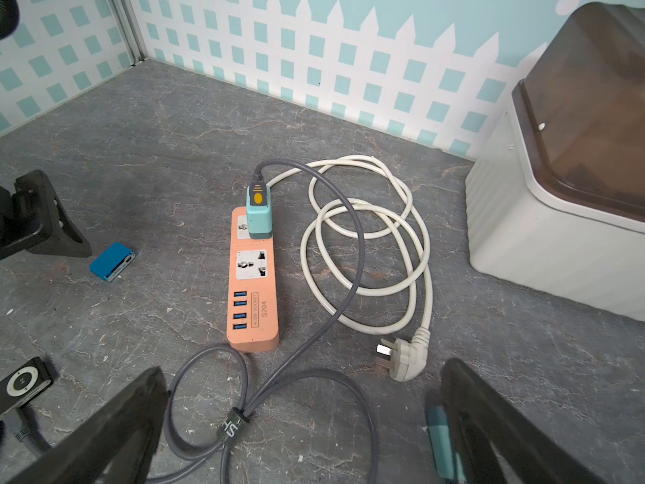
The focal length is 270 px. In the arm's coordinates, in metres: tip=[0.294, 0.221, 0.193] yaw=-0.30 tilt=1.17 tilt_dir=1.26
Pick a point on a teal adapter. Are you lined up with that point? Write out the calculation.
Teal adapter: at (259, 214)
Where the gripper would land, going straight down: (292, 443)
Error right in the image ≈ -0.040 m
Error up in the image ≈ 0.175 m
Image right, in the arm's axes = (cos(yaw), sin(yaw)) = (cos(-0.30), sin(-0.30)) = (0.955, -0.296)
Image up, in the arm's axes = (-sin(yaw), cos(yaw)) = (0.296, 0.955)
Move = error right × image right + error up × image up = -0.040 × (0.955, -0.296) + 0.175 × (0.296, 0.955) = (0.014, 0.179) m
Goal = tip + move = (0.294, 0.221) + (0.014, 0.179) = (0.308, 0.400) m
Distance to move = √(0.014² + 0.179²) = 0.180 m
Lined up (within 0.02 m)? 0.180 ≥ 0.02, so no
